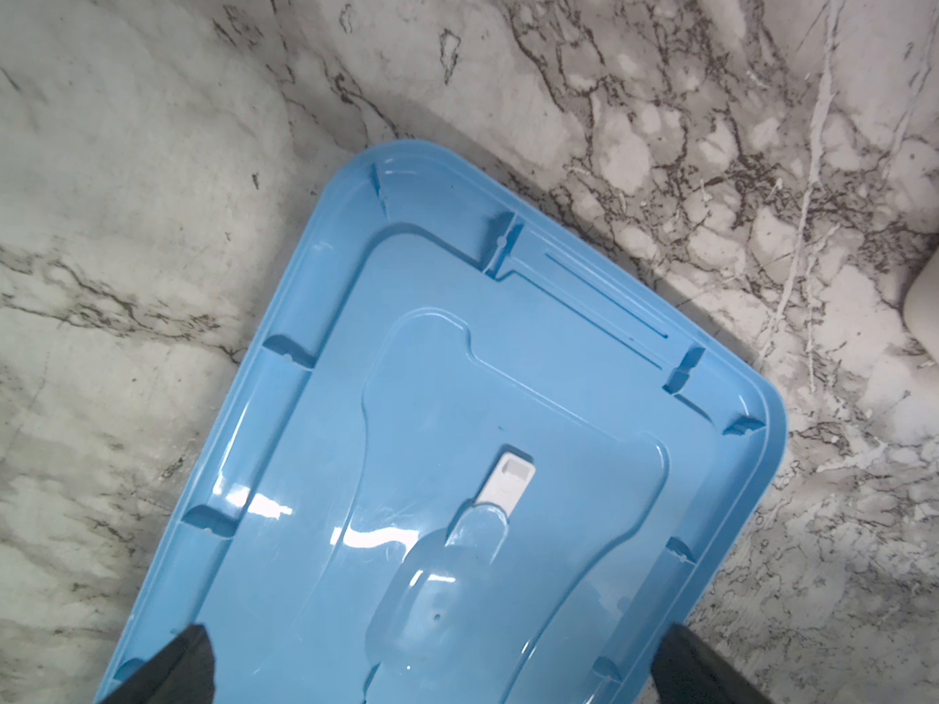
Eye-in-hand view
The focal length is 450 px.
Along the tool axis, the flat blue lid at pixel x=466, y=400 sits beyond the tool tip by 4.5 inches.
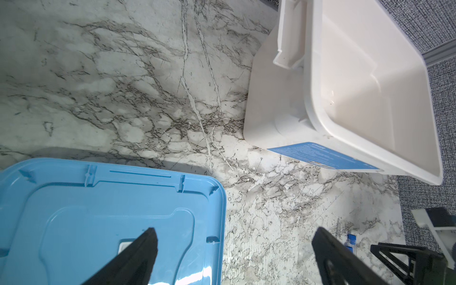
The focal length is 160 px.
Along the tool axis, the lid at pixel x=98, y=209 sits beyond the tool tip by 3.0 inches.
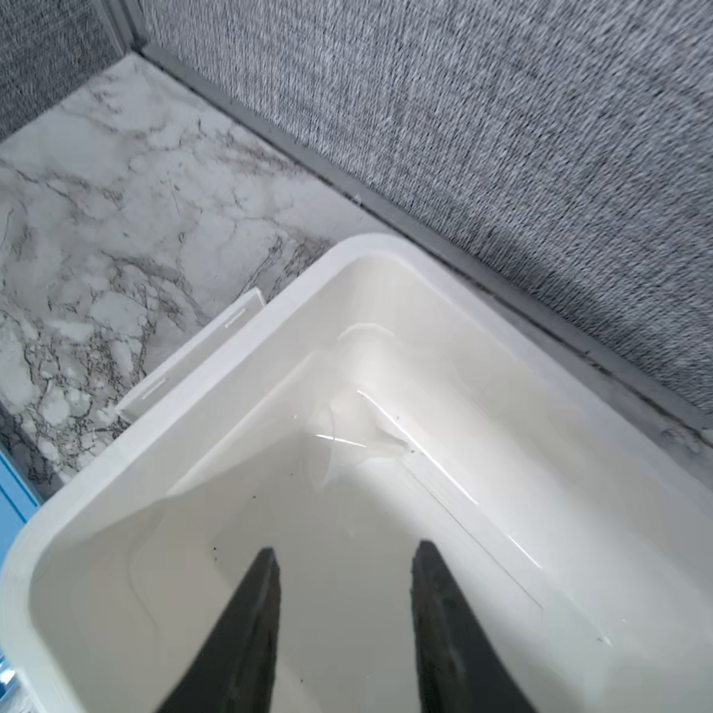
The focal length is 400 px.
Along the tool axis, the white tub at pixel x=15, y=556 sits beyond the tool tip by 1.7 inches.
